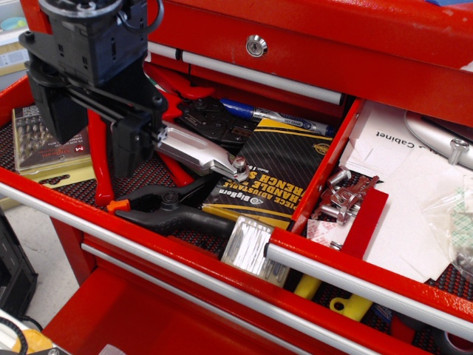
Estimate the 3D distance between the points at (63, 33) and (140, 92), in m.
0.046
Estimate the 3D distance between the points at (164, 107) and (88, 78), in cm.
4.3
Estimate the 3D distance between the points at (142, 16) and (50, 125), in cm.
9.5
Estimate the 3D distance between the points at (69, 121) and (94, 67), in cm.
7.6
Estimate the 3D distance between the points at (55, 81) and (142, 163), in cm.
7.1
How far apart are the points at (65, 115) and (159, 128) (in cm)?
7.8
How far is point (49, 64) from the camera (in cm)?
24.9
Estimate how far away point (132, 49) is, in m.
0.250
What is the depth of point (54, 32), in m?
0.226
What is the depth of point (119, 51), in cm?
24.0
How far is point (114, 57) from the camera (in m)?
0.239
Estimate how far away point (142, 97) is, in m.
0.237
